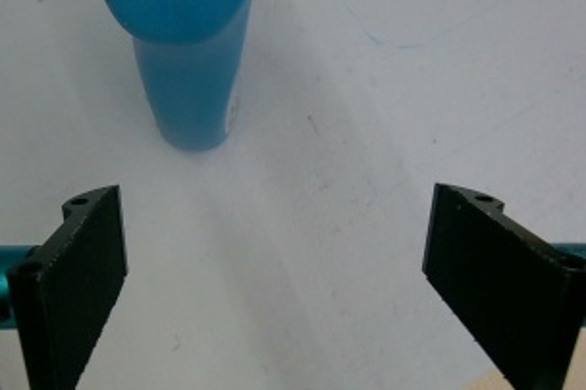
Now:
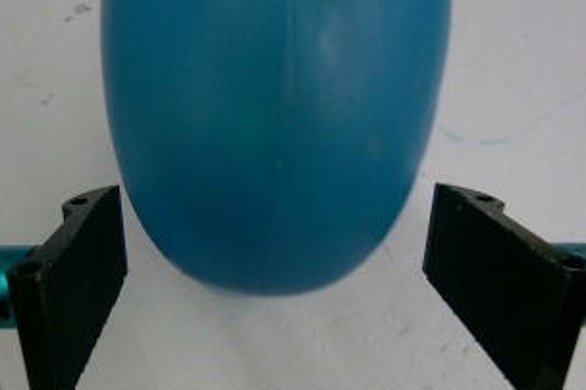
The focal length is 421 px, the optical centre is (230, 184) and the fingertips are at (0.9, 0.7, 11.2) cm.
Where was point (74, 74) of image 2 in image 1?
out of view
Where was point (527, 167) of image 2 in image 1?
[437, 71]
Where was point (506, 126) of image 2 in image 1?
[422, 36]
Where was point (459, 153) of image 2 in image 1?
[381, 55]
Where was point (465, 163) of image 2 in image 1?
[385, 64]
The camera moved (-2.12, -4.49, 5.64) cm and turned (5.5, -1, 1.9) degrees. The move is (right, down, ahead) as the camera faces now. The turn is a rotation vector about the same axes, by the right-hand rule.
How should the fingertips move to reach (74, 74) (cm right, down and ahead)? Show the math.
In image 1: out of view, so can't triangulate
Depth ≈ 23.4 cm
Right of the camera ≈ -8.8 cm
Down from the camera ≈ -6.2 cm
Offset = (right, down, depth) - fingertips = (-8.8, -6.2, 23.4) - (0.9, 0.7, 11.2) = (-9.7, -6.9, 12.2) cm
Between the fingers? no
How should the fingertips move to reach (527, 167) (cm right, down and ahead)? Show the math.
In image 1: (437, 71)
Lens distortion: small
Corrected for the turn = (437, 71) rotated by (-5.5, 1, -1.9) degrees = (438, 106)
Shift in x = 438 - 527 = -89 px
Pixels from centre = 438 - 230 = 208 px
Depth = (focal length · move right - pixels from centre · move ahead) / shift = (421 · (-2.12) - 208 · 5.64) / (-89) = (-892.52 - 1173.12) / (-89) = -2065.64 / (-89) = 23.2 cm
Right of the camera ≈ 16.6 cm
Down from the camera ≈ -1.0 cm
Offset = (right, down, depth) - fingertips = (16.6, -1.0, 23.2) - (0.9, 0.7, 11.2) = (15.7, -1.7, 12.0) cm
Between the fingers? no
